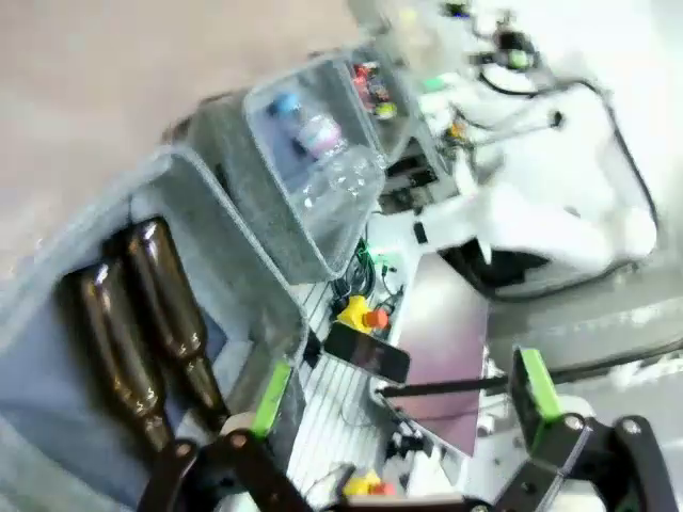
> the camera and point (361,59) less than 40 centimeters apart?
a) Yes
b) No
b) No
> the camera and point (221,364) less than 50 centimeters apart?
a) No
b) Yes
b) Yes
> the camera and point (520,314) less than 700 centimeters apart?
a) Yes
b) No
a) Yes
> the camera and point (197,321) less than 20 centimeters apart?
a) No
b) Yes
a) No
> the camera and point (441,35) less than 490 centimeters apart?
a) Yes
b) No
a) Yes
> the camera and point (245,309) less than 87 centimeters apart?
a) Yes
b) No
a) Yes
